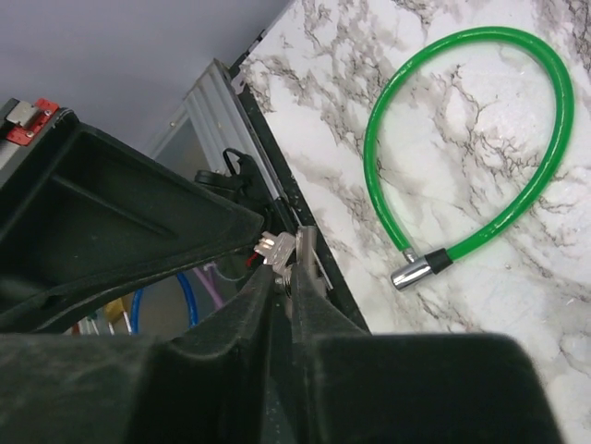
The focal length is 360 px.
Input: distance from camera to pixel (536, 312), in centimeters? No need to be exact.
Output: Close to 30 centimeters.
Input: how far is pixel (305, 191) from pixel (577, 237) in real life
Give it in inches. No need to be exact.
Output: About 11 inches apart.
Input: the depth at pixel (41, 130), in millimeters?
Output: Somewhere near 124 millimeters.
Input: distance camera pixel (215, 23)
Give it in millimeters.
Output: I'd say 539 millimeters.
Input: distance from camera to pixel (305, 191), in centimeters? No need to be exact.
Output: Its depth is about 46 centimeters.
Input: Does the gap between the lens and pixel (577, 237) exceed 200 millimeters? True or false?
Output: True.
